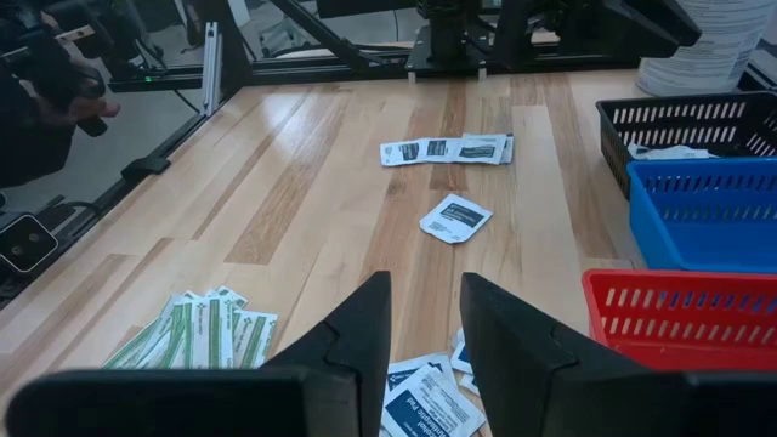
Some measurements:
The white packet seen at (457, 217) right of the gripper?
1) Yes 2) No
1
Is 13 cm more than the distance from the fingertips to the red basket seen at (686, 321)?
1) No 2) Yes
1
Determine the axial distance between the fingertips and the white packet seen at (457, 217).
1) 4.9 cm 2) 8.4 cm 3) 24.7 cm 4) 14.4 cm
3
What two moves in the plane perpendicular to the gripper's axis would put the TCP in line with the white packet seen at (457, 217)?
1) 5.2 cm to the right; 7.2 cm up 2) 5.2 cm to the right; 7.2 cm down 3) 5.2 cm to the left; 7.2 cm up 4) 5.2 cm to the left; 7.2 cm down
2
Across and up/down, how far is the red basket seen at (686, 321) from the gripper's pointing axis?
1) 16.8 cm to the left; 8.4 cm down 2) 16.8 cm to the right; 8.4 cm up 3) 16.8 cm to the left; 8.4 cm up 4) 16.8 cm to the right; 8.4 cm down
4
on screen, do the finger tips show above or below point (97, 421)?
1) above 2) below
1
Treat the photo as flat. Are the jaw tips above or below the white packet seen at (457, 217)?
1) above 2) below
2
